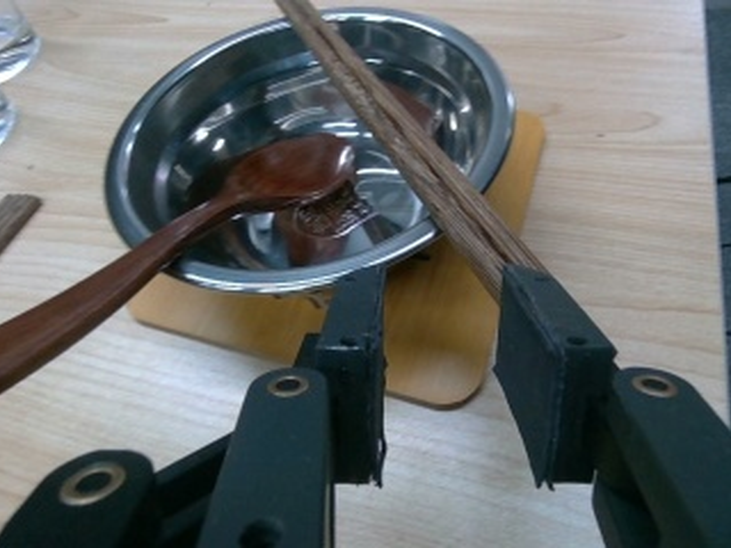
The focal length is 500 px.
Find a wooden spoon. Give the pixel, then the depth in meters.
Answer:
[270,176], 0.189 meters

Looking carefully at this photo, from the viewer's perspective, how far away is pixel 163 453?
6.47 inches

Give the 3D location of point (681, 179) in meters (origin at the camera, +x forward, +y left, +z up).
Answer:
(0.188, -0.126, 0.038)

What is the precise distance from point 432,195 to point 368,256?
0.081ft

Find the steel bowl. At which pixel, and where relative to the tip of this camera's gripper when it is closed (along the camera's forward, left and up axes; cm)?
(467, 78), offset (6.2, -1.9, 7.6)

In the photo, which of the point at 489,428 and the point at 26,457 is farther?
the point at 26,457

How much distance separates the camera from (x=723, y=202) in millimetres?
878

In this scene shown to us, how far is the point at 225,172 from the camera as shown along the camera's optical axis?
0.201 m

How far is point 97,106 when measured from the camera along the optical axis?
283 mm

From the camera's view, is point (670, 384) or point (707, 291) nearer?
point (670, 384)

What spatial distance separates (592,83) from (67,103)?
28.2 centimetres

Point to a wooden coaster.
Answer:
(485, 302)

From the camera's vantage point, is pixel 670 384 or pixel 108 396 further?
pixel 108 396

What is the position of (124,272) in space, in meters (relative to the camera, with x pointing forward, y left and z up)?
(0.127, 0.059, 0.000)

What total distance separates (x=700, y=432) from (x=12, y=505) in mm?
193

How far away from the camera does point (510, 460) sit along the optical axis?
0.471ft

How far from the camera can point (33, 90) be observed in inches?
11.94

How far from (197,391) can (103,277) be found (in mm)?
64

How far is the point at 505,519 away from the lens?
0.444 ft

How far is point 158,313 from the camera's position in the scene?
0.629 feet
